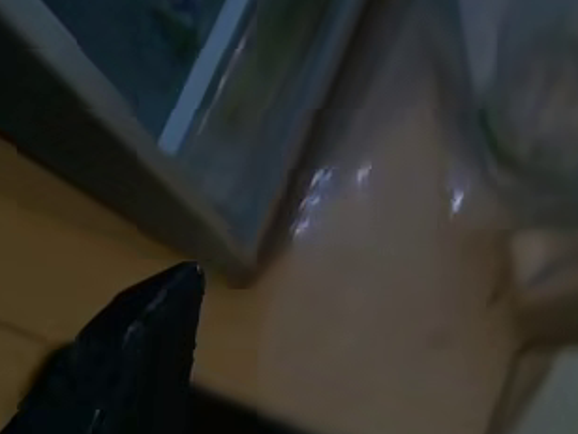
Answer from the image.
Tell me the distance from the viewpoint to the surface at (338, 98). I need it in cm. 71.5 cm or so.
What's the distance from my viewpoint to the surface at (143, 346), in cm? The depth is 9.1 cm.
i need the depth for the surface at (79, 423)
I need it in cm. That's 8.0 cm.
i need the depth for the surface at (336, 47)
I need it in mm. It's roughly 622 mm from the lens.
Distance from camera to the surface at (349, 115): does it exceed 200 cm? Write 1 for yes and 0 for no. 0
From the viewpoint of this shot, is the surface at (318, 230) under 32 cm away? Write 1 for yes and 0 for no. 0
